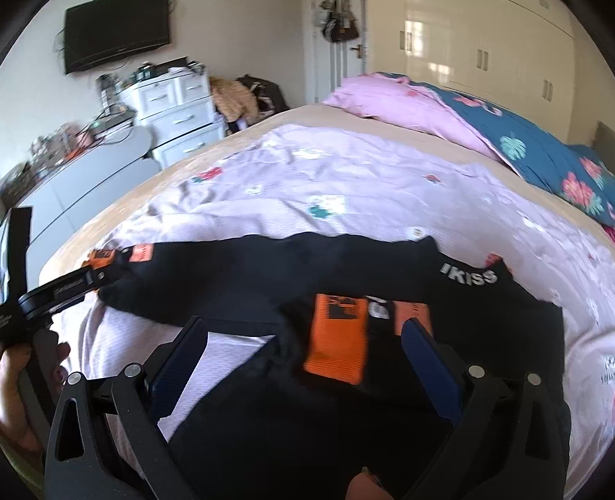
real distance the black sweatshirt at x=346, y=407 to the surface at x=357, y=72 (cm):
318.8
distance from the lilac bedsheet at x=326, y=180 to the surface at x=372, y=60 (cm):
245.3
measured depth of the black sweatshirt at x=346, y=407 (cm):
16.9
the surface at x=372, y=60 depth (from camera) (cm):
190.1
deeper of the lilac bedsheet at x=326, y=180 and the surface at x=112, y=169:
surface at x=112, y=169
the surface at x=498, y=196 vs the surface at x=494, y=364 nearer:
surface at x=494, y=364
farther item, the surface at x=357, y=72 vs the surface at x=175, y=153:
surface at x=357, y=72
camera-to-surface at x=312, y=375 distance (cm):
19.0
